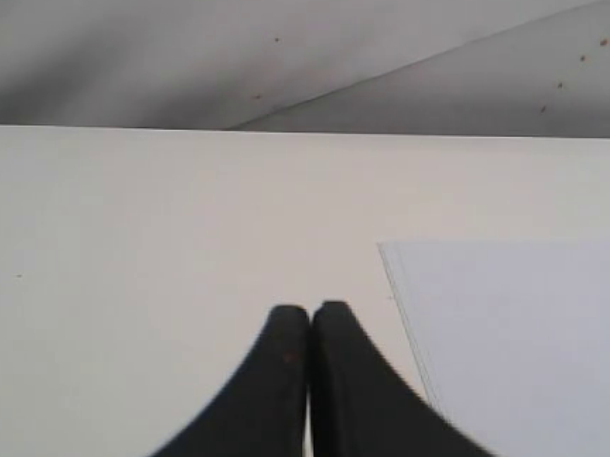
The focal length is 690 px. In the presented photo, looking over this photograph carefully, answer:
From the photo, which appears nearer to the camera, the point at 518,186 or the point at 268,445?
the point at 268,445

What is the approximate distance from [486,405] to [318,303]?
0.415ft

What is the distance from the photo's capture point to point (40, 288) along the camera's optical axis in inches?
18.63

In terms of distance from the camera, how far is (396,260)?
520 mm

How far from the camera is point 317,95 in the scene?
0.799 metres

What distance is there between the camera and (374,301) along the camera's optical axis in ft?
1.566

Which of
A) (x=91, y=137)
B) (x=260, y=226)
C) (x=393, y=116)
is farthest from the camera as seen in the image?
(x=393, y=116)

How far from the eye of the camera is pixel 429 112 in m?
0.817

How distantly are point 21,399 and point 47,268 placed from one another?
0.124 metres

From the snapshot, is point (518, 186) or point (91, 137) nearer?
point (518, 186)

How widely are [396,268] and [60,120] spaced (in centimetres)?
48.9

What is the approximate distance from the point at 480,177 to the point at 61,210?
1.213 ft

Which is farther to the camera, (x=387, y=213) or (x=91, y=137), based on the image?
(x=91, y=137)

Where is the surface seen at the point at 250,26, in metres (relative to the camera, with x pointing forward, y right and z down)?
(0.743, -0.059, -0.219)

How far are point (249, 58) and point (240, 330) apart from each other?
0.411 meters

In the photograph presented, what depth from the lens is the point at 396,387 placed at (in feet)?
0.292

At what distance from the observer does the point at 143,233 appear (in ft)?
1.760

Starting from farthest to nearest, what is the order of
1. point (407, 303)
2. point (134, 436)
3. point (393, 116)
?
point (393, 116) → point (407, 303) → point (134, 436)

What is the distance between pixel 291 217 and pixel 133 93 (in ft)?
1.064

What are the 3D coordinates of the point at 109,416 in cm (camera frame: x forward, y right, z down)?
(38.2, -10.5, 10.1)

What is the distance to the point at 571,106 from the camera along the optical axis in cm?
81.5

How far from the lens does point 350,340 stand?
4.00 inches

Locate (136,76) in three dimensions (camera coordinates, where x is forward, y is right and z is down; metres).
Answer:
(0.776, -0.190, -0.171)
